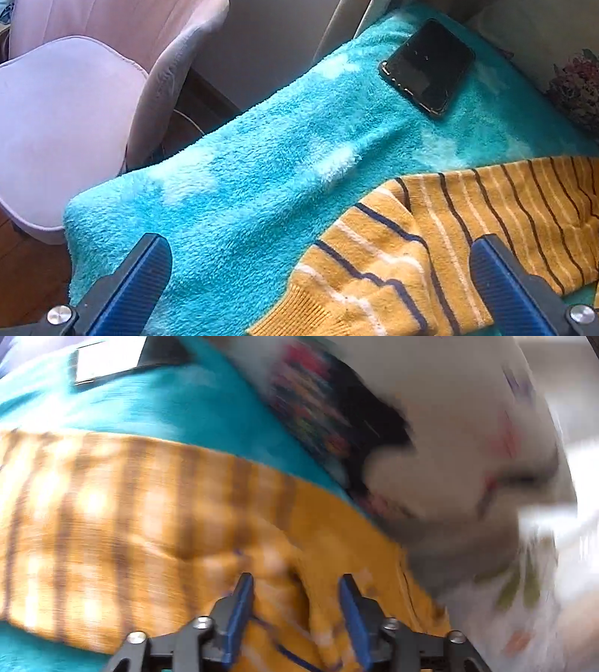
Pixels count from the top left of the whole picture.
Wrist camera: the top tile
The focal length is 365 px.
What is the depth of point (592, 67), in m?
0.331
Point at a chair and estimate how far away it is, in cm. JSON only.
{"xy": [90, 68], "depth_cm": 62.4}
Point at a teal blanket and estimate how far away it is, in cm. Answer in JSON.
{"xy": [267, 185], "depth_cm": 23.9}
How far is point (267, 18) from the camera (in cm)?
81.8
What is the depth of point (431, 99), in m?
0.340
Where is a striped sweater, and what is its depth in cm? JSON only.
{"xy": [449, 256], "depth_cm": 24.2}
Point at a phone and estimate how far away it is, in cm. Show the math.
Location: (429, 73)
Edge pixels: (403, 44), (457, 89)
Apparent size = sqrt((457 - 403)^2 + (89 - 44)^2) = 70 px
Physical size ≈ 7.5 cm
Depth = focal length * physical size / apparent size = 365 * 7.5 / 70 = 39.1 cm
